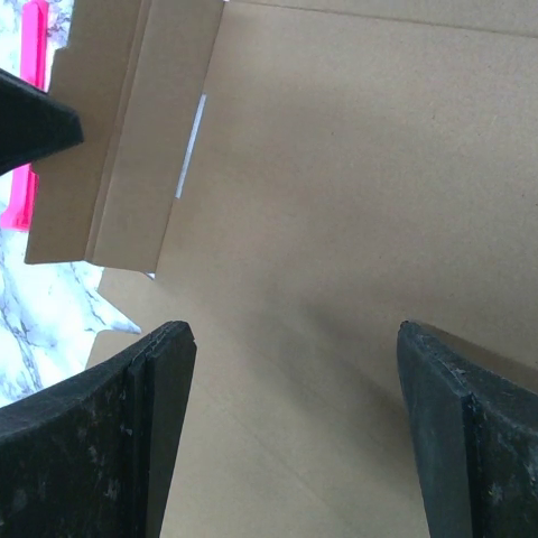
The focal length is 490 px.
the pink marker forward offset from the gripper tips along the tool axis - 16.9 cm
lateral move to align with the pink marker - left by 20.4 cm
